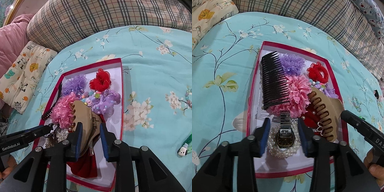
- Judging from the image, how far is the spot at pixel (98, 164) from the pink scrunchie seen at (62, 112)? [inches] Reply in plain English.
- I'd say 4.9 in.
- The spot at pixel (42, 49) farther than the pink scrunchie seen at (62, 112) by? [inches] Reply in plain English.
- The spot at pixel (42, 49) sits 10.6 in further back.
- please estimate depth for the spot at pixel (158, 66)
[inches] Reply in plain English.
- Around 7.6 in.
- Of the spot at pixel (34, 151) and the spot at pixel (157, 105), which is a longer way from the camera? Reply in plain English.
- It would be the spot at pixel (157, 105).
